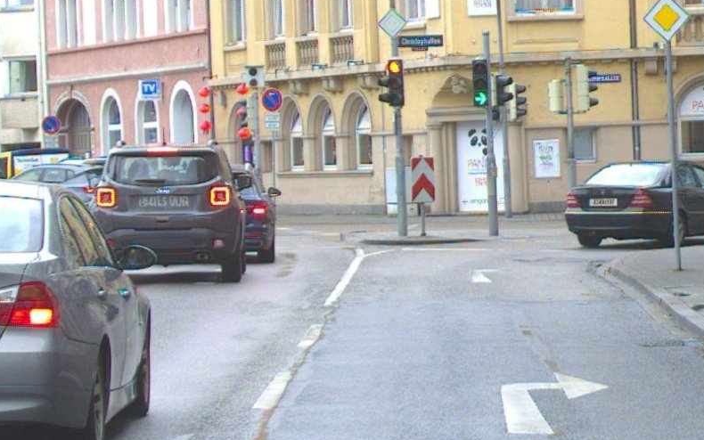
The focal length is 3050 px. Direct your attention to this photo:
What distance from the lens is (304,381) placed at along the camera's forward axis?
65.7ft

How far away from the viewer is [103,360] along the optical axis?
14205 millimetres

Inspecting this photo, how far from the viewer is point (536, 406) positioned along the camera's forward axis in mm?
18151

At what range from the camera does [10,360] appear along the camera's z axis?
1383cm

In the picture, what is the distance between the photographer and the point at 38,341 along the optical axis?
1394 centimetres

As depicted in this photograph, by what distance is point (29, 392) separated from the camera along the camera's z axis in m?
13.8

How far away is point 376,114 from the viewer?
78.3 meters

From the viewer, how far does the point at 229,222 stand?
3576 centimetres
